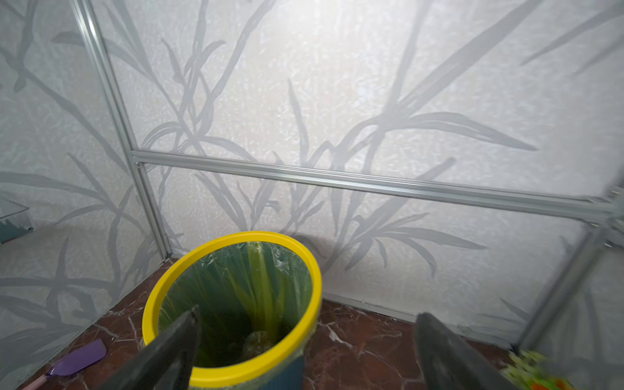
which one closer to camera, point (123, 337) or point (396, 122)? Point (396, 122)
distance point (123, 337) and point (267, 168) Around 58.1cm
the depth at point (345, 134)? Around 52.3cm
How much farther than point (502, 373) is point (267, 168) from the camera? Around 22.0cm
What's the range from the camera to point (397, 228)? Around 57.9cm
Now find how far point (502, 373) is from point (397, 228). Around 30.5cm
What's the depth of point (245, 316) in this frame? Around 54.0cm
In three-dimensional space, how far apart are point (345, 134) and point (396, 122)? Around 11.2cm
